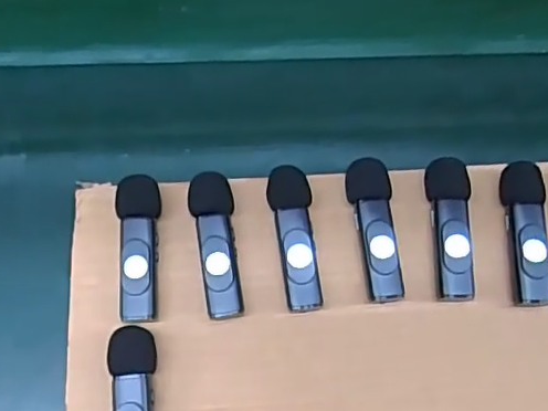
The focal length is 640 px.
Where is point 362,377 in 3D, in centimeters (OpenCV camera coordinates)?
(3.8, 7.4, 27.3)

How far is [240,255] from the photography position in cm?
28.9

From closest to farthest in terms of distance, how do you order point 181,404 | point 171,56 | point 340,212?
point 181,404, point 340,212, point 171,56

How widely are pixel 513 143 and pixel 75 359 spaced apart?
0.23m

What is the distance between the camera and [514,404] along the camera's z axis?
271 millimetres

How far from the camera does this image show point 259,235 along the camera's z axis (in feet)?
0.95

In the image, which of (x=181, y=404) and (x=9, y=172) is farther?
(x=9, y=172)

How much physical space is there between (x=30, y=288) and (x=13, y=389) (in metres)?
0.04

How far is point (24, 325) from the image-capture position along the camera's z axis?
10.94 inches

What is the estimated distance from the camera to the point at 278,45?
1.128ft

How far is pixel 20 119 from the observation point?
0.31 metres

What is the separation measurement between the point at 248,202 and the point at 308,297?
55 millimetres

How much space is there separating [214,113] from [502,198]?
0.469ft

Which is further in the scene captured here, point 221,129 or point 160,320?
point 221,129

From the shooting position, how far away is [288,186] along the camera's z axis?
11.26 inches

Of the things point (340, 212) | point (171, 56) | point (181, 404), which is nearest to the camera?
point (181, 404)

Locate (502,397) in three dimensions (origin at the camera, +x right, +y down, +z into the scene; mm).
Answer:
(97, 82, 272)

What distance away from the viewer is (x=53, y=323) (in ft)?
0.91

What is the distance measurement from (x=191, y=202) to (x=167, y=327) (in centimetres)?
5.6

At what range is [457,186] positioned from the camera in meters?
0.29

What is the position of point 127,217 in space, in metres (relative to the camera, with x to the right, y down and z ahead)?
(-0.065, 0.005, 0.280)

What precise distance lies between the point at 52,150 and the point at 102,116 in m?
0.03
